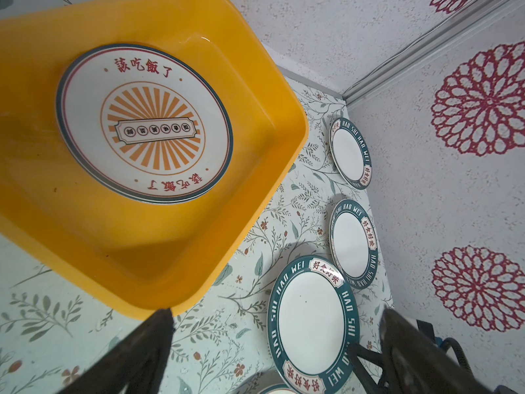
Compared with the fingertips, the shallow rectangular yellow-orange plastic bin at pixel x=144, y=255 sits off to the side by 14.2 cm to the left.
Along the gripper's pointing direction, the shallow rectangular yellow-orange plastic bin lies ahead of the fingertips by 13.0 cm.
